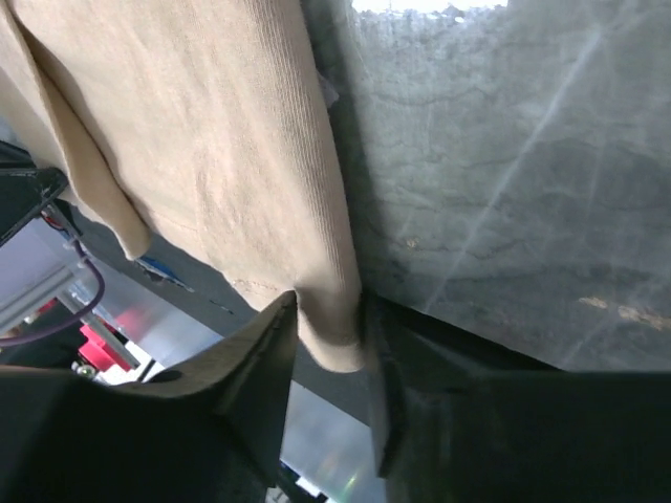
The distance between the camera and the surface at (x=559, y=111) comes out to 7 cm.
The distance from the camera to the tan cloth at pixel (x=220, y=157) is 14 cm.
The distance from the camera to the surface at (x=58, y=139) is 19 cm.
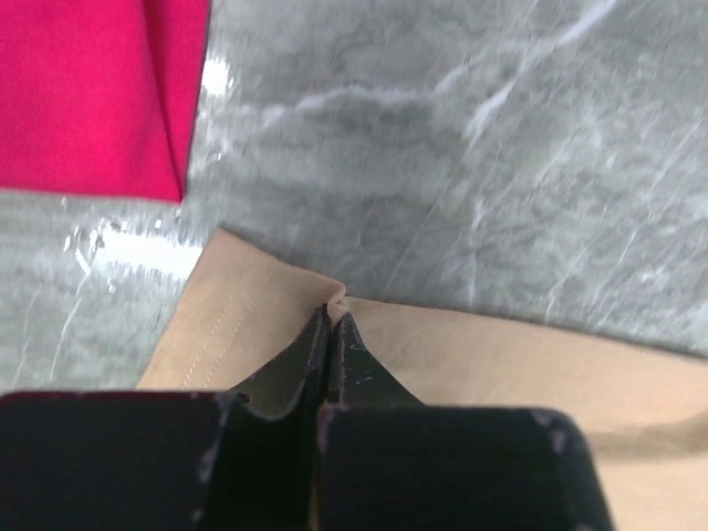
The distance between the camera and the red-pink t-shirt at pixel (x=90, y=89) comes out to 10 cm.
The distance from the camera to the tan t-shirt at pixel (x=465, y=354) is 17 cm.
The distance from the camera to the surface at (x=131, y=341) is 15 cm.
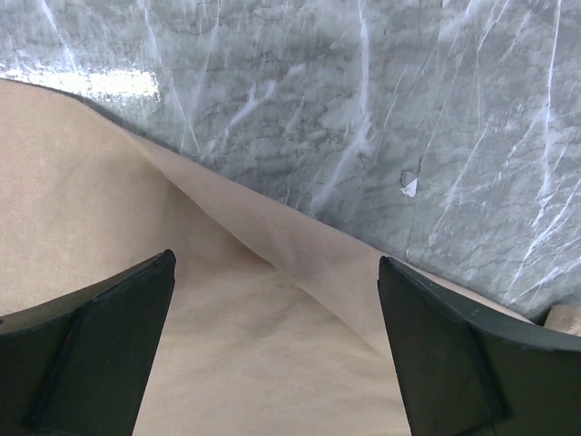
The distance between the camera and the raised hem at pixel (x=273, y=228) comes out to 18 cm.
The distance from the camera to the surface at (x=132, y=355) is 11 cm.
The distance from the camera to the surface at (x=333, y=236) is 19 cm.
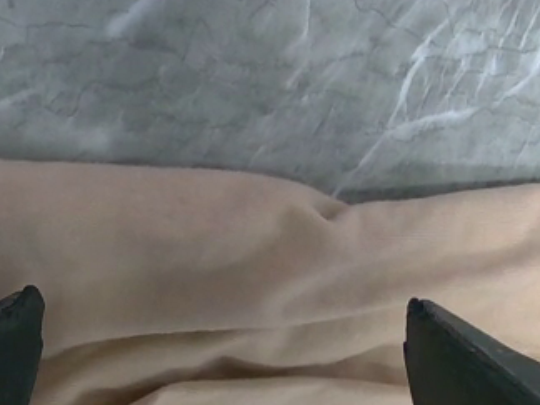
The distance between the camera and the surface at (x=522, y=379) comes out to 9 cm.
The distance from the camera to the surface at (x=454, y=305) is 21 cm.
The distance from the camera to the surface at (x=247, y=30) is 17 cm.
